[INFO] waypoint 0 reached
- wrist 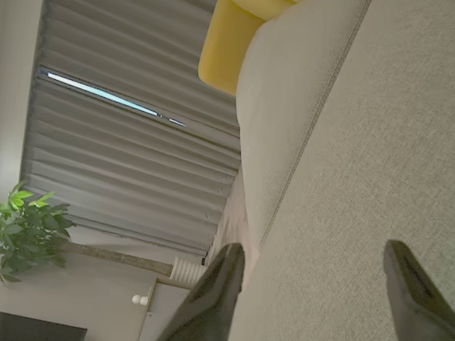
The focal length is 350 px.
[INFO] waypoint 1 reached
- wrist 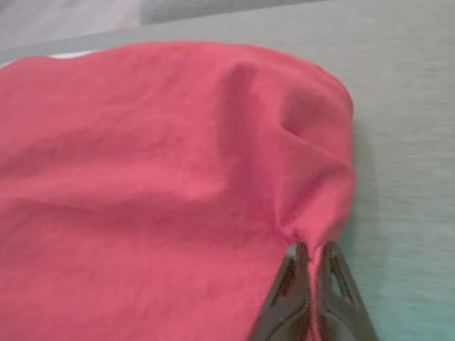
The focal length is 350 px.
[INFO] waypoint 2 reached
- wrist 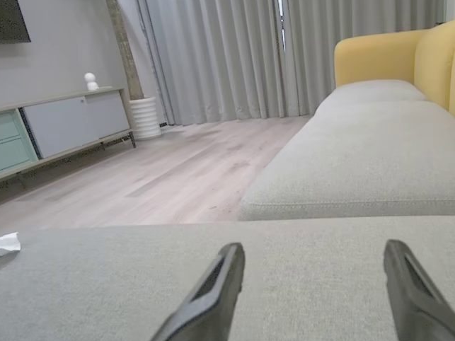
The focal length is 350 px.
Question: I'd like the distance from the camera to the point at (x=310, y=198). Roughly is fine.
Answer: 2 feet.

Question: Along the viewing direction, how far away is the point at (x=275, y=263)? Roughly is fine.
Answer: 1 foot.

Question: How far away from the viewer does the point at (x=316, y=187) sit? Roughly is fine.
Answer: 2 feet.

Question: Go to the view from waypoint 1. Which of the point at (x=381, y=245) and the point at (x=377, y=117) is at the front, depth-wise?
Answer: The point at (x=381, y=245).

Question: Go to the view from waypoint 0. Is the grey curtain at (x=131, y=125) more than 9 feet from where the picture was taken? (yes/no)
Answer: Yes.

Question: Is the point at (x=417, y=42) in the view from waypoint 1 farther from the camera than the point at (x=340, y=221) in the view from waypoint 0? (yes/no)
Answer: No.

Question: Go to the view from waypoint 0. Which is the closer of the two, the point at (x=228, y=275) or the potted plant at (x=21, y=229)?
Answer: The point at (x=228, y=275).

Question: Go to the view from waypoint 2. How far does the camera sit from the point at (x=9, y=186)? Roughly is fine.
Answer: 9 feet.

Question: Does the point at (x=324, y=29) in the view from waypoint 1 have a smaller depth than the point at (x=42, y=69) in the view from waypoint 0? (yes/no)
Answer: Yes.

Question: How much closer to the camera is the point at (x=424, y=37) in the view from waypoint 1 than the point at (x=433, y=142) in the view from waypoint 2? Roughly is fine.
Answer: 2 feet.

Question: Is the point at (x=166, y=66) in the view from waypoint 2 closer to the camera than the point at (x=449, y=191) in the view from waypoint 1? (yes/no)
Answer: No.

